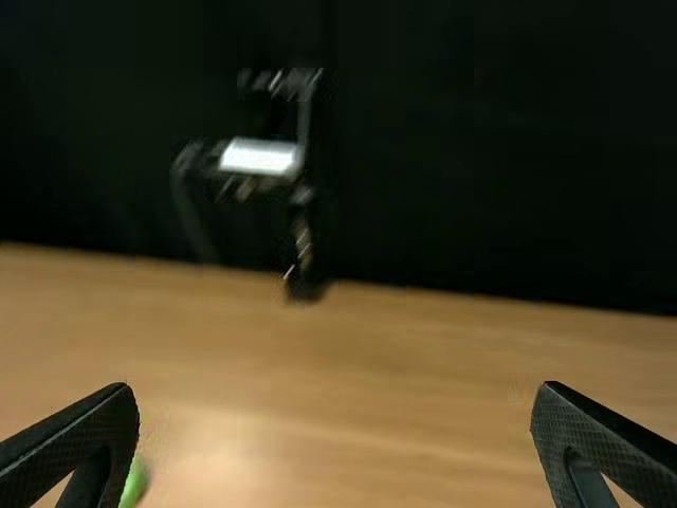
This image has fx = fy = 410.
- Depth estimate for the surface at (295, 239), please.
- Approx. 61 cm
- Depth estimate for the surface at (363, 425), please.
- Approx. 48 cm
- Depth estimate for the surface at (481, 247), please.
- Approx. 68 cm
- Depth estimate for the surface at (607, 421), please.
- Approx. 7 cm
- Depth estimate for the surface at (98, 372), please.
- Approx. 56 cm
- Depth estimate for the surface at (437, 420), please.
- Approx. 48 cm
